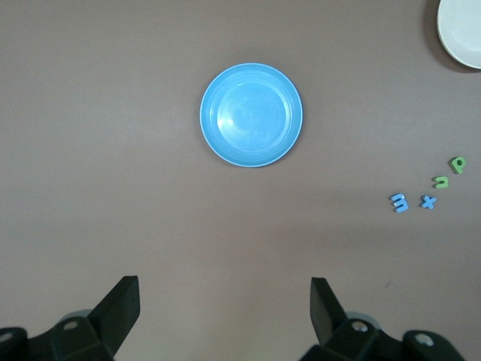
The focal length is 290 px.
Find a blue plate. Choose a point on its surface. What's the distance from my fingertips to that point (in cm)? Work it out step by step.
Where the fingertips would meet: pixel (224, 294), depth: about 16.4 cm
Blue plate: pixel (251, 107), depth: about 58.2 cm
Ahead = object depth - fingertip depth = 58.2 - 16.4 = 41.8 cm
Right of the fingertips: about 2.7 cm
Down from the fingertips: about -21.5 cm
Distance = sqrt(ahead^2 + right^2 + down^2) = sqrt(41.8^2 + 2.7^2 + (-21.5)^2) = 47.1 cm
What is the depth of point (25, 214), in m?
0.621
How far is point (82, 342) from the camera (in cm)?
9.3
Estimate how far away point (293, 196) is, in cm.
60.4
